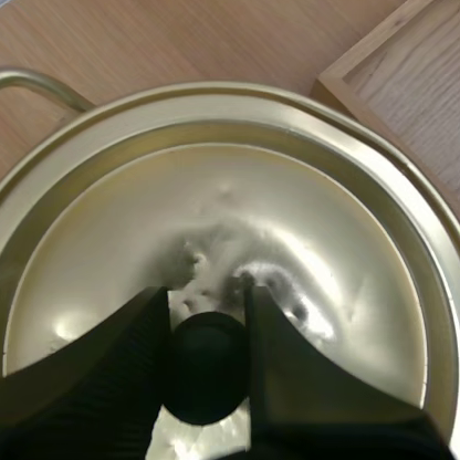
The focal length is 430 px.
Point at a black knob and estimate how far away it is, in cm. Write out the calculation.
Pixel: (207, 369)
Edges: (206, 312), (206, 425)
Size in the image = 425 − 312 = 113 px
True size ≈ 2.8 cm
Distance from the camera = focal length × true size ÷ size in the image = 430 × 2.8 ÷ 113 = 10.7 cm
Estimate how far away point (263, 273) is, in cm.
14.0
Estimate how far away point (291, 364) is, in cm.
7.6
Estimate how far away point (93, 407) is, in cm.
7.3
